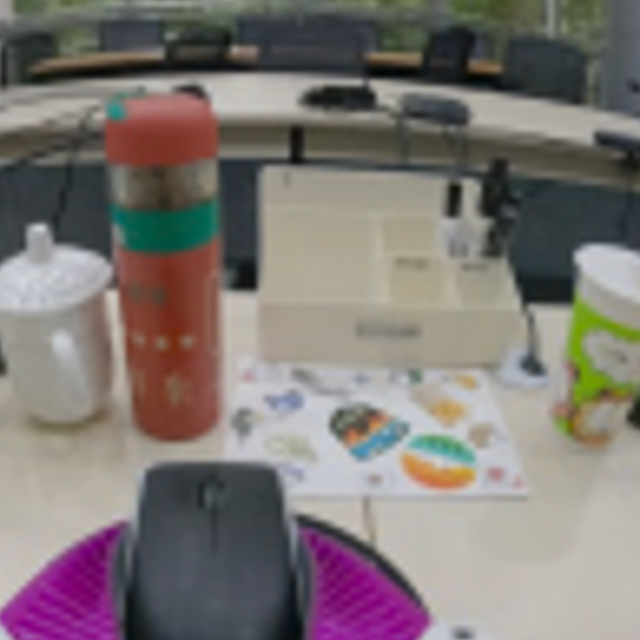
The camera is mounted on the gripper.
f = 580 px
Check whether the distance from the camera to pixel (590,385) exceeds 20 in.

no

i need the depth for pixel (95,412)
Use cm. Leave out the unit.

38.2

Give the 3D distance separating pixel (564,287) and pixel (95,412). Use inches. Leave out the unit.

76.2

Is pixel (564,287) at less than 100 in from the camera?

yes

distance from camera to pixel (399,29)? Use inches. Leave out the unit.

183.3

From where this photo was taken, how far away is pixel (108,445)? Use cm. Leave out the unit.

37.2

